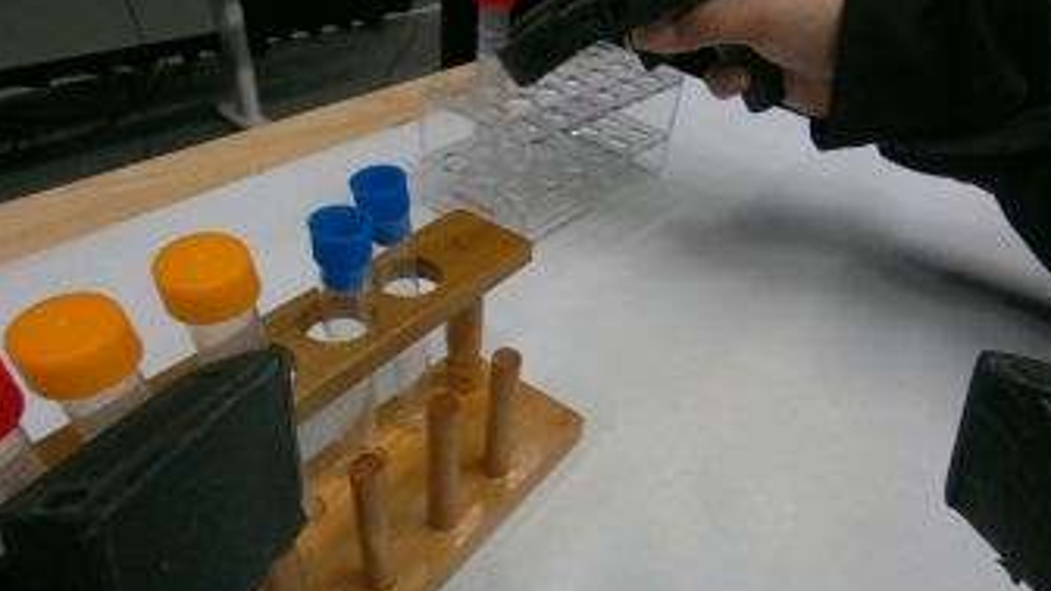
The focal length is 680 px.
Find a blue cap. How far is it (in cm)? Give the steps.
Location: (336, 223)
Edges: (339, 207), (339, 289)
Span in the image = 289 - 207 = 82 px
Actual span ≈ 2.1 cm
Depth = focal length × actual span / span in the image = 680 × 2.1 / 82 = 17.4 cm
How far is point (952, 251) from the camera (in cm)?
44.6
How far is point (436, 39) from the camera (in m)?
2.487
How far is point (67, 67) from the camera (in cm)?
183.7
